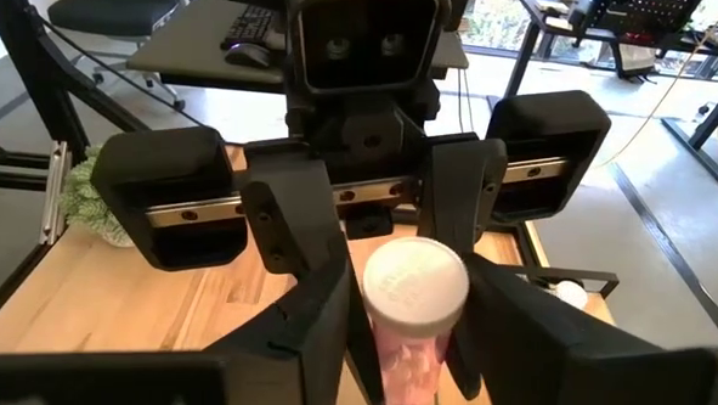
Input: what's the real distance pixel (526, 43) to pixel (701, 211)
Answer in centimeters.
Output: 142.5 centimeters
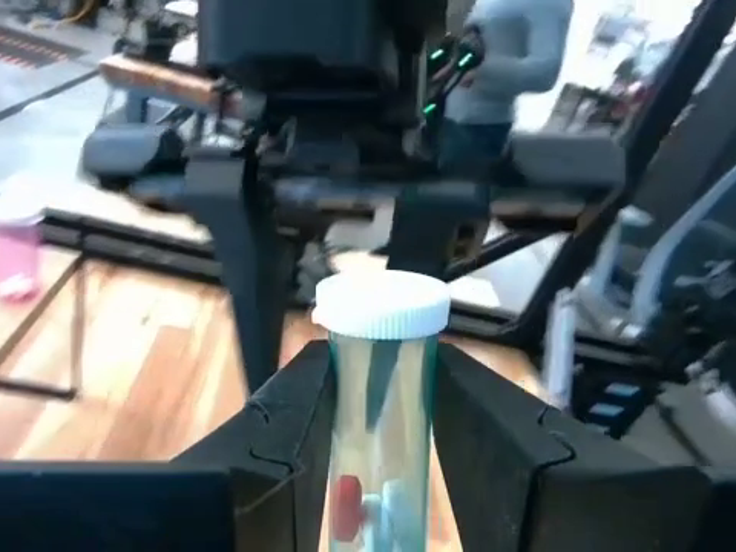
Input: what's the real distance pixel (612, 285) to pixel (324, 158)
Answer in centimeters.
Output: 212.6 centimeters
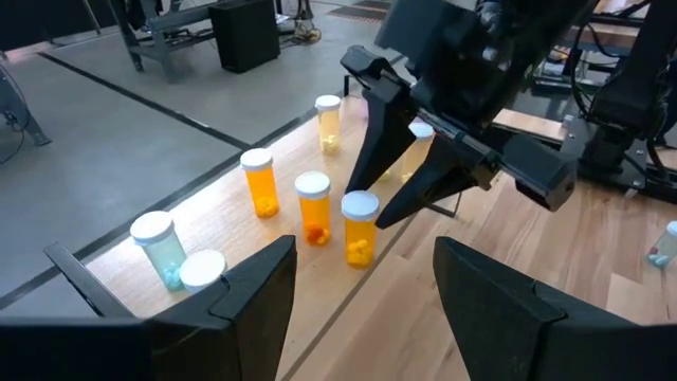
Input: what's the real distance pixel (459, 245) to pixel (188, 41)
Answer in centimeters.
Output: 356.3 centimeters
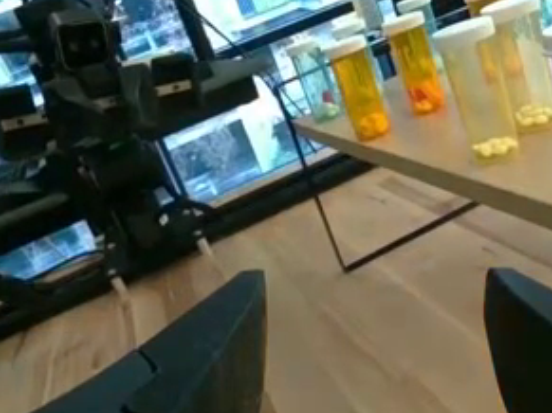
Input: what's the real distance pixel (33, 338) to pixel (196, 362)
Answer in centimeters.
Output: 68.7 centimeters
